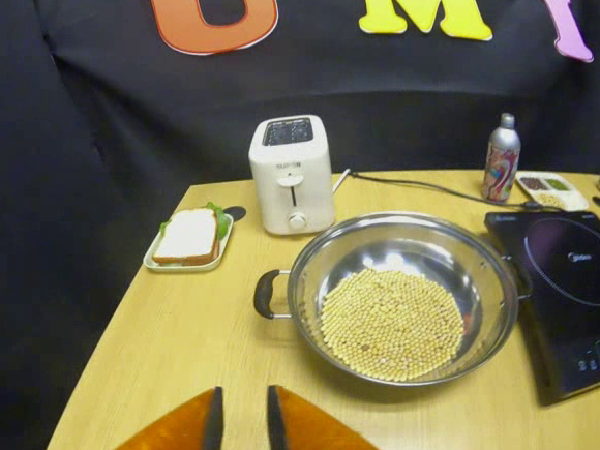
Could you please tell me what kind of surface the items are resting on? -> They are resting on a light wood-coloured table.
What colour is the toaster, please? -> The toaster is white.
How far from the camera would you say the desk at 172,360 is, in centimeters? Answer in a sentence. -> I'd estimate 35.8cm.
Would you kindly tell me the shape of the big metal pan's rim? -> Round
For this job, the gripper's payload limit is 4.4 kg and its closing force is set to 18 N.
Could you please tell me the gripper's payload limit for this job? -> 4.4 kg
